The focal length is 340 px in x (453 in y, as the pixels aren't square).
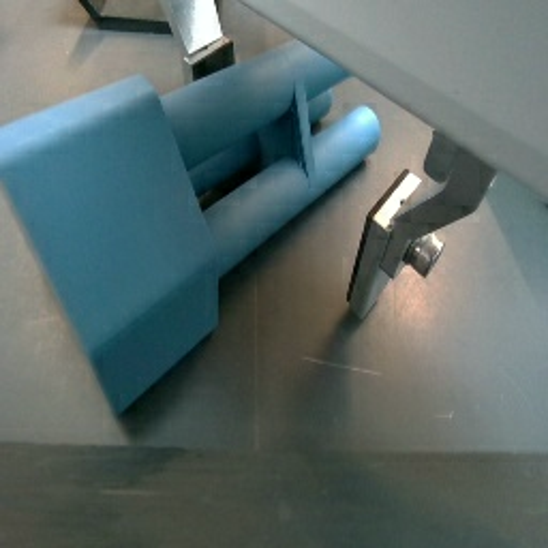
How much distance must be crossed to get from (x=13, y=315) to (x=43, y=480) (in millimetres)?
61

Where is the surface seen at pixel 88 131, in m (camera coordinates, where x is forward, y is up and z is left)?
(0.081, 0.026, 0.044)

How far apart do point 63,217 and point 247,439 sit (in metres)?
0.072

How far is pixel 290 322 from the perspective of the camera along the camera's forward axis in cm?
12.9

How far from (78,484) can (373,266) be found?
9.8cm

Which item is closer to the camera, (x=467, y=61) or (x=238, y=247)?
(x=467, y=61)

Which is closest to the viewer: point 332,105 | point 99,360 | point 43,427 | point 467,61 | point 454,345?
point 467,61

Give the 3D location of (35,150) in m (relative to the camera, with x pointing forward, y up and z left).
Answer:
(0.075, 0.021, 0.053)

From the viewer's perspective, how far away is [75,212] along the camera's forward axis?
0.260 ft

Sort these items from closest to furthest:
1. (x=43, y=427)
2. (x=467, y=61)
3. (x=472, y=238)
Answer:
(x=467, y=61), (x=43, y=427), (x=472, y=238)

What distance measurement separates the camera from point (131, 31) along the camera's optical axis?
8.76 inches

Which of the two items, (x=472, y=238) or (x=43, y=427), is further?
(x=472, y=238)

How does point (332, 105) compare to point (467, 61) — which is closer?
point (467, 61)

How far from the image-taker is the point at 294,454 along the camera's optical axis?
0.107 meters

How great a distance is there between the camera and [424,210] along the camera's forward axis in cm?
9.1

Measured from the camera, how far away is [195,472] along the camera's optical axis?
0.268ft

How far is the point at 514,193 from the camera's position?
0.575 feet

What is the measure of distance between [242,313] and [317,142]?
2.62 inches

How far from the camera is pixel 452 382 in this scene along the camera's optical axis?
0.122 m

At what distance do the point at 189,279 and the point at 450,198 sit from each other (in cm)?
7.2

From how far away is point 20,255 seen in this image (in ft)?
0.438

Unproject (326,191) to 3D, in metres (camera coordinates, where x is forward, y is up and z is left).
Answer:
(0.165, 0.030, -0.029)
